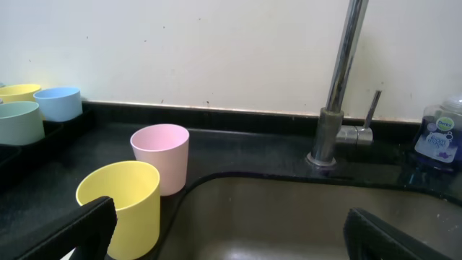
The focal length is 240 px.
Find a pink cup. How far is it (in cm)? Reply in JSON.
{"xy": [159, 141], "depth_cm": 34.2}
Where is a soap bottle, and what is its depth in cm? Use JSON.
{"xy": [438, 137], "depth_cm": 39.0}
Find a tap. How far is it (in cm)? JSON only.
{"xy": [334, 133], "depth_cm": 37.2}
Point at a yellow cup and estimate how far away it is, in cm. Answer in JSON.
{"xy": [124, 180], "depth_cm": 26.6}
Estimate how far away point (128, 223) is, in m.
0.210
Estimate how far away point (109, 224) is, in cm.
9.3
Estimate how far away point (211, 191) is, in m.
0.362
